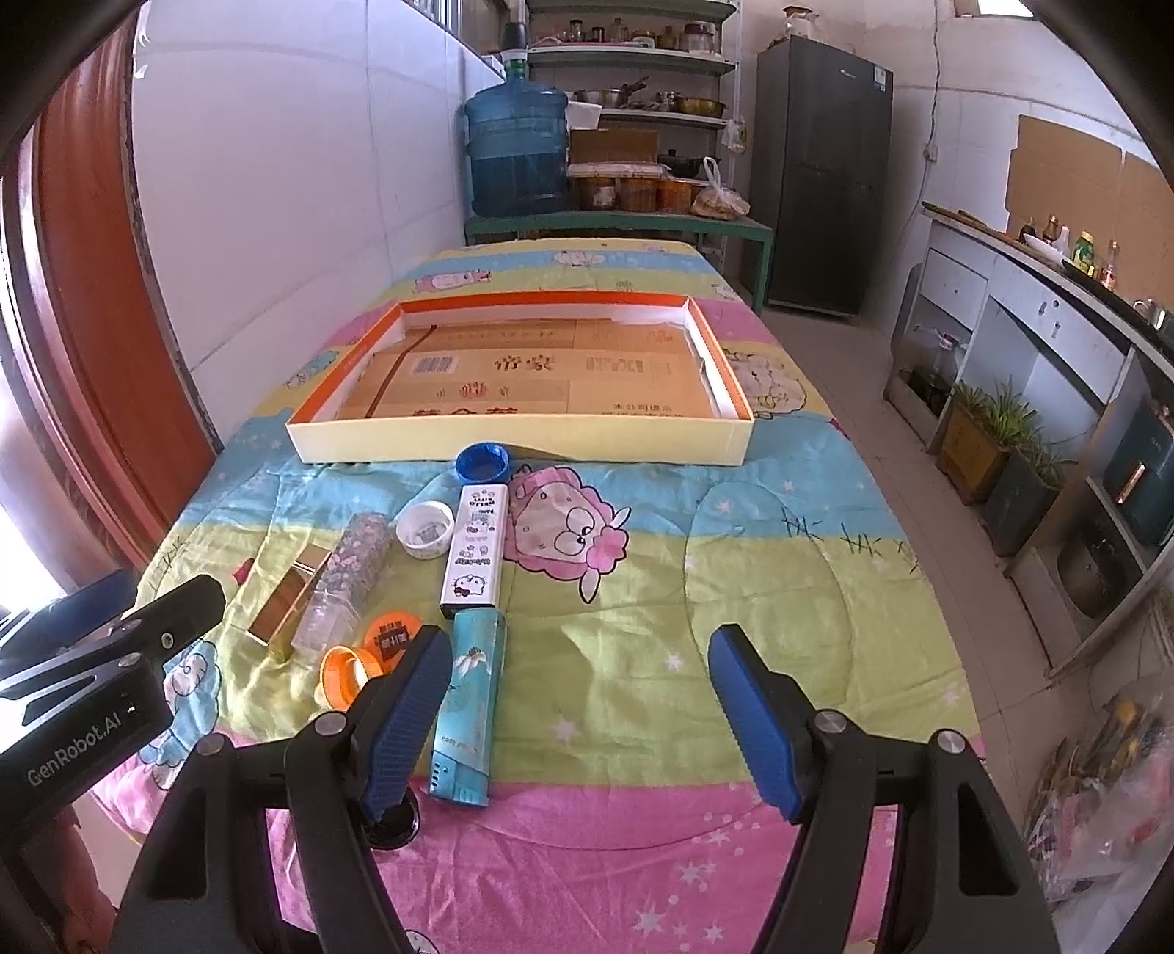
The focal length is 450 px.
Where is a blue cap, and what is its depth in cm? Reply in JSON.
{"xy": [483, 461], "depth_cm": 26.0}
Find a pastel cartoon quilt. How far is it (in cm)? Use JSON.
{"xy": [625, 833], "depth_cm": 12.9}
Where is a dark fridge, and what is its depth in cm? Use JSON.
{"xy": [841, 190], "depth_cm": 142.9}
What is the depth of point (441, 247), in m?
0.814
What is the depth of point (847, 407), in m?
1.293
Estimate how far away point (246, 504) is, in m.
0.245
